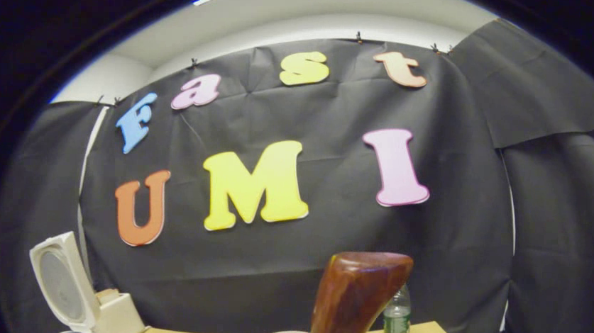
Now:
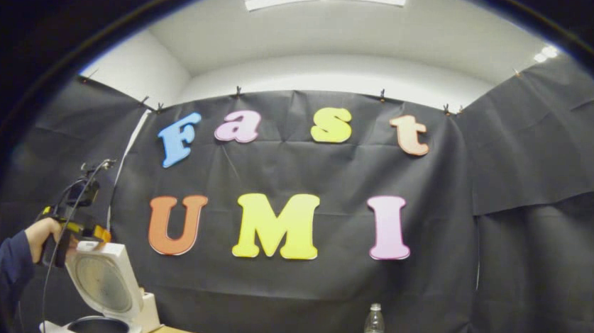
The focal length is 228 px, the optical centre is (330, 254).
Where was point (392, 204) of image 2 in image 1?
[395, 138]
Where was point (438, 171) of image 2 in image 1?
[443, 103]
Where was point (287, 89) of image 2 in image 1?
[248, 48]
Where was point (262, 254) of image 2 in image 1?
[240, 221]
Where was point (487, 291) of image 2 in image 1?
[527, 240]
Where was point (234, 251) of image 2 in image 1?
[207, 225]
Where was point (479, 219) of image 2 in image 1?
[503, 152]
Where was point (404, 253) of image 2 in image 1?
[422, 195]
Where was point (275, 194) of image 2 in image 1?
[246, 149]
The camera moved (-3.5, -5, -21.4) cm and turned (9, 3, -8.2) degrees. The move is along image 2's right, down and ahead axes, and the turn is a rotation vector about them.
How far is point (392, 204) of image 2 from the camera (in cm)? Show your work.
Match in image 1: (395, 138)
Lens distortion: too large to triangulate
Depth ≈ 91.2 cm
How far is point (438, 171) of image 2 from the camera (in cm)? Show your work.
Match in image 1: (443, 103)
Lens distortion: too large to triangulate
Depth ≈ 91.5 cm
